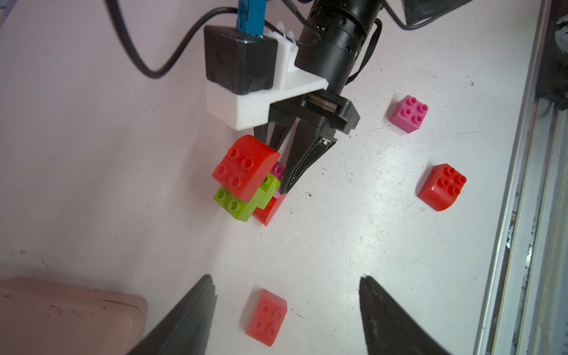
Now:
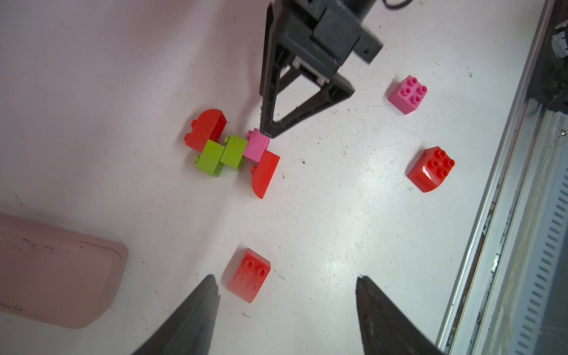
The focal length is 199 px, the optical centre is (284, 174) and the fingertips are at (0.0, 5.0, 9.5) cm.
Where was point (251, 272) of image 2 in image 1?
[268, 315]
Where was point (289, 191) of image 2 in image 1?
[298, 226]
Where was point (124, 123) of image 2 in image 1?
[135, 179]
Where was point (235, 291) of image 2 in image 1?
[254, 336]
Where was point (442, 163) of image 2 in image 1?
[452, 181]
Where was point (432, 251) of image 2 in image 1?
[454, 272]
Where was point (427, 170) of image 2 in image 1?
[438, 189]
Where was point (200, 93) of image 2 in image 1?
[204, 140]
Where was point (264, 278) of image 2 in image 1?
[282, 320]
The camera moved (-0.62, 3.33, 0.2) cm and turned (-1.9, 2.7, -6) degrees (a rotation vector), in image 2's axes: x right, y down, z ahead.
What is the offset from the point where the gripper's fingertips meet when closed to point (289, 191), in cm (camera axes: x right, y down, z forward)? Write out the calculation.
Match in image 1: (298, 226)
Lens distortion: small, but non-square pixels can throw off triangulation
Estimated depth ~ 24.6 cm
Right of the camera ~ 0.7 cm
Down from the camera ~ 1.9 cm
From the fingertips = (right, down, depth) - fingertips = (0.7, 1.9, 24.6) - (0.0, 5.0, 9.5) = (0.7, -3.1, 15.1) cm
Between the fingers? no
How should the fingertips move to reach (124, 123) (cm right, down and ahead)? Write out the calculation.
Match in image 1: (135, 179)
Lens distortion: small, but non-square pixels can throw off triangulation
Estimated depth ~ 23.2 cm
Right of the camera ~ -18.7 cm
Down from the camera ~ -5.6 cm
From the fingertips = (right, down, depth) - fingertips = (-18.7, -5.6, 23.2) - (0.0, 5.0, 9.5) = (-18.7, -10.6, 13.7) cm
Between the fingers? no
